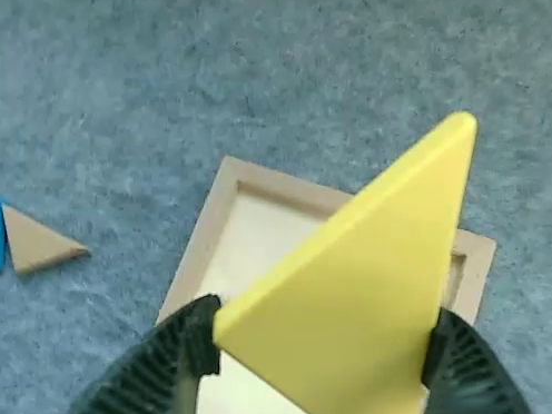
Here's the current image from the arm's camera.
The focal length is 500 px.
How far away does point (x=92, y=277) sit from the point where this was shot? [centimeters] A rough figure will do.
23 centimeters
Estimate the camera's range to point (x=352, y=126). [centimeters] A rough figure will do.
23 centimeters
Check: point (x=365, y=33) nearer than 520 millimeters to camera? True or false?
true
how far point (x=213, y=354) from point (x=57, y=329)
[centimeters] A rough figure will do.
14 centimeters
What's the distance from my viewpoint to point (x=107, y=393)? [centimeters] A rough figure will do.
9 centimeters
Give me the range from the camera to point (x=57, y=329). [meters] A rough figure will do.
0.22 meters
